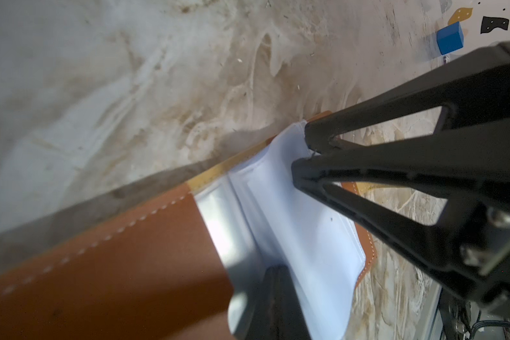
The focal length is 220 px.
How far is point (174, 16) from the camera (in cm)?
8.6
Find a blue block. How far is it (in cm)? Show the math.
Location: (449, 35)
Endpoints: (445, 27), (454, 50)
Apparent size = √((454 - 445)² + (50 - 27)²) = 25 px
Real size ≈ 4.0 cm
Distance = focal length · real size / apparent size = 220 · 4.0 / 25 = 35.2 cm
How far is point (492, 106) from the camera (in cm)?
8.3
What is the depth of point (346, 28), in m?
0.17
